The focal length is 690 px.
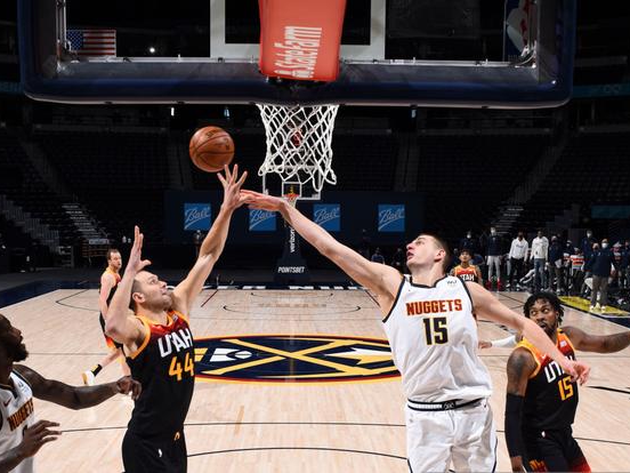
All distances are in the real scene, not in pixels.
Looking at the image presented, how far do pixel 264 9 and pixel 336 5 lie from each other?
48 cm

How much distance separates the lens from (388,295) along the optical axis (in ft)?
11.7

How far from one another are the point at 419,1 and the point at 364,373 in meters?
5.55

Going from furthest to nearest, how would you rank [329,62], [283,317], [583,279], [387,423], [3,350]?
1. [583,279]
2. [283,317]
3. [387,423]
4. [329,62]
5. [3,350]

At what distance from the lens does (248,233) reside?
23.6 metres

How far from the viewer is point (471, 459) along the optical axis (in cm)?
348

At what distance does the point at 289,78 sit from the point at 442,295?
2119 millimetres

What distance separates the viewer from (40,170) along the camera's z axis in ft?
90.5

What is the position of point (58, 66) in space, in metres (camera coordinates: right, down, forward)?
(-1.77, -1.17, 4.77)

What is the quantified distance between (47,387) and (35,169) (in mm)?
26310

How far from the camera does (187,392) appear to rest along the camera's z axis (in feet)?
12.3

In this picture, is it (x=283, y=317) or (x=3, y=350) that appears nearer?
(x=3, y=350)

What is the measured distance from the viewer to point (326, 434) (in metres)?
6.70

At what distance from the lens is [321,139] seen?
374 inches

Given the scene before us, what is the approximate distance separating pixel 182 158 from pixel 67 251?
598 centimetres

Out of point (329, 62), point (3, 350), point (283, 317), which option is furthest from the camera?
point (283, 317)

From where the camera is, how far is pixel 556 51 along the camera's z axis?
4.75m

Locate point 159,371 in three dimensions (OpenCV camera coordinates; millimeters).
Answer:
(-822, 714, 3639)

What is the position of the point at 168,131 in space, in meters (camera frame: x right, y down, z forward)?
(-6.30, -4.49, 29.61)

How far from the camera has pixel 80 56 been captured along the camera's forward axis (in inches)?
194

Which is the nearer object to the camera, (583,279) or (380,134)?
(583,279)

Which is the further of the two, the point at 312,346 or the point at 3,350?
the point at 312,346

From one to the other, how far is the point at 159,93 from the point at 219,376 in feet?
16.5
